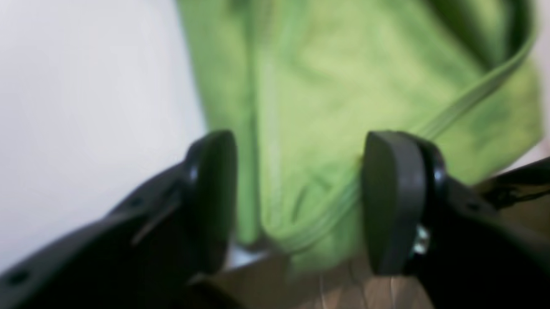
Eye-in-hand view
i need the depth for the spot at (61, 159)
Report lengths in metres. 0.107 meters.
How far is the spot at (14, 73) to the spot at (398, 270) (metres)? 0.118 meters.
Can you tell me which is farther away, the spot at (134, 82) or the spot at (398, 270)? The spot at (134, 82).
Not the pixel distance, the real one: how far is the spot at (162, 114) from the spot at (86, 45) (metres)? 0.029 meters.
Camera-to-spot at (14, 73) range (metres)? 0.100 meters.
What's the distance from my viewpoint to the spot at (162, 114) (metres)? 0.120 meters.
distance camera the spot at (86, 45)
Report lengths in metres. 0.108 meters.
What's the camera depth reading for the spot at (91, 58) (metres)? 0.109 meters.
